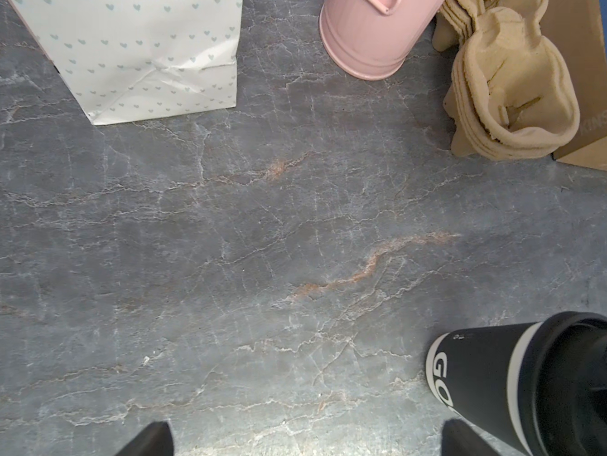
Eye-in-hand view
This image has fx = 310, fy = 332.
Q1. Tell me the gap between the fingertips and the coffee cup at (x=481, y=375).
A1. 15.1 centimeters

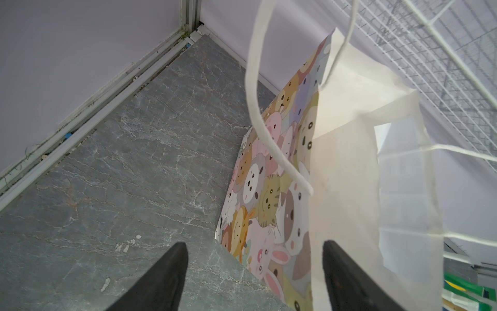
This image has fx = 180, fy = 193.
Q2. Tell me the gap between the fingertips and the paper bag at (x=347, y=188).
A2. 19.4 centimeters

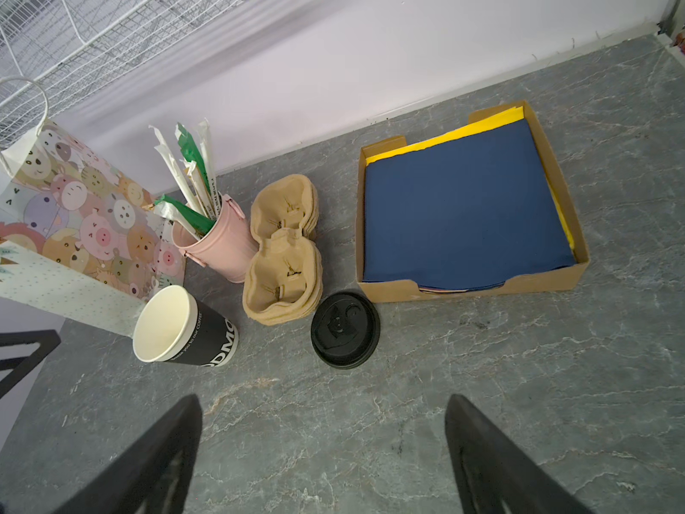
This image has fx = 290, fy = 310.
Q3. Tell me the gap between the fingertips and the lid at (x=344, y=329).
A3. 25.4 centimeters

